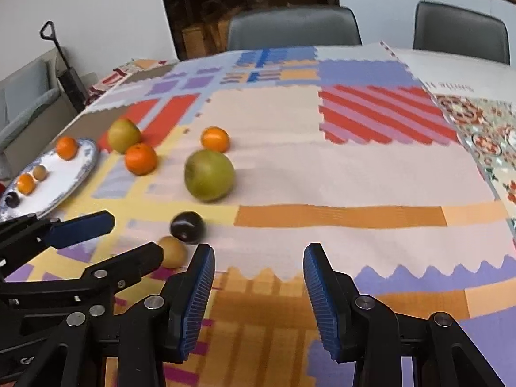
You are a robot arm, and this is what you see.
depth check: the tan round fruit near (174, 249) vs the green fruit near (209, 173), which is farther the green fruit
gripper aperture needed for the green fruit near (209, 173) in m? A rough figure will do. 0.05 m
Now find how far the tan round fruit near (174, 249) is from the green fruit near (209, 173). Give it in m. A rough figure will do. 0.07 m
